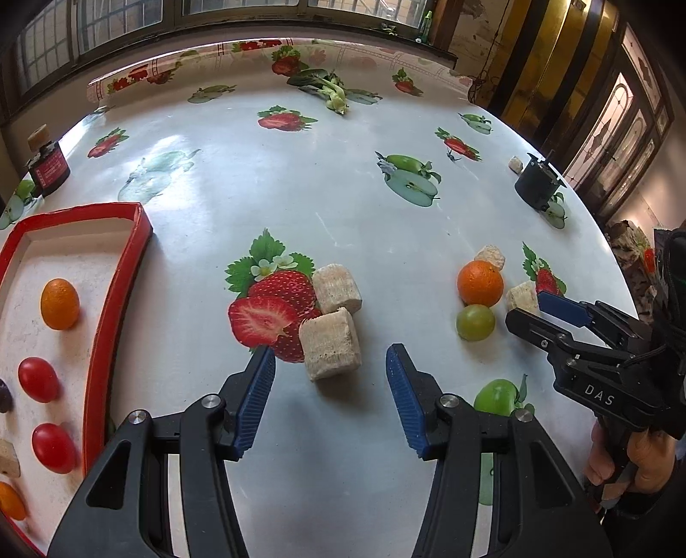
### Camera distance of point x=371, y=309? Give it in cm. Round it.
17 centimeters from the camera.

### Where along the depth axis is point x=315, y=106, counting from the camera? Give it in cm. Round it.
Around 33 centimeters.

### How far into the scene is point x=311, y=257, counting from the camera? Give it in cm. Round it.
That's 18 centimeters.

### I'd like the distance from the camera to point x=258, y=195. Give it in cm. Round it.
Estimated at 21 centimeters.

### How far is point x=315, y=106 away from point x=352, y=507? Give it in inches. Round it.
17 inches or so.

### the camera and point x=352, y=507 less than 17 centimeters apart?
Yes

